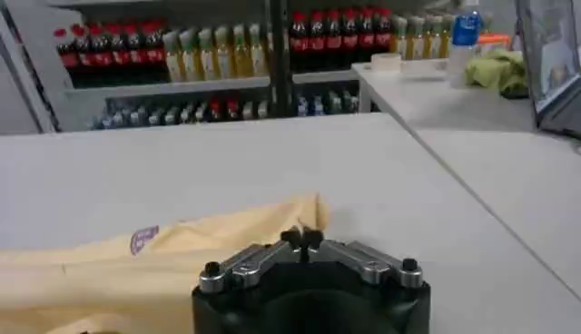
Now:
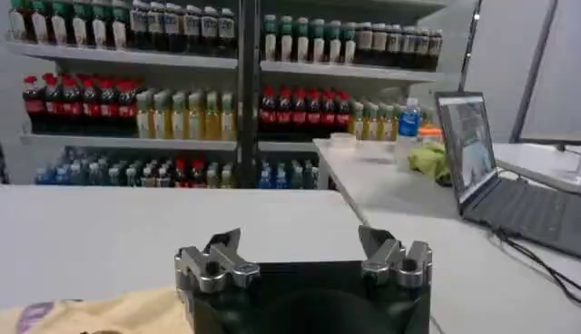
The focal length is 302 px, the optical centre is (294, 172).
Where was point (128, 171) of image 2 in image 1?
[167, 117]
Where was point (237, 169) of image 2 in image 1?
[273, 107]
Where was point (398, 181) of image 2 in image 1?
[456, 98]
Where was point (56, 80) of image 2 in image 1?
[84, 30]
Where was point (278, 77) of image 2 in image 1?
[307, 1]
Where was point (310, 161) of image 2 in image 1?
[349, 91]
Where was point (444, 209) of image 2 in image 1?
[515, 121]
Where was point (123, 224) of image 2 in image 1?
[166, 160]
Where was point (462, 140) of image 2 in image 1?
[543, 36]
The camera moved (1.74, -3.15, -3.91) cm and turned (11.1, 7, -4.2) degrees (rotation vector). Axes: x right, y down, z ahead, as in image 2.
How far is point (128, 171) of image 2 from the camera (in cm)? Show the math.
In image 1: (167, 117)
Lens distortion: small
With the camera's turn undone = (167, 117) rotated by (-11.1, -7, 4.2) degrees = (127, 164)
Parallax in y = 164 - 171 = -7 px, too small to triangulate
Depth ≈ 135.8 cm
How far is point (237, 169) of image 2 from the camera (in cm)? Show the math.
In image 1: (273, 107)
Lens distortion: small
With the camera's turn undone = (273, 107) rotated by (-11.1, -7, 4.2) degrees = (239, 163)
Parallax in y = 163 - 169 = -6 px, too small to triangulate
Depth ≈ 141.2 cm
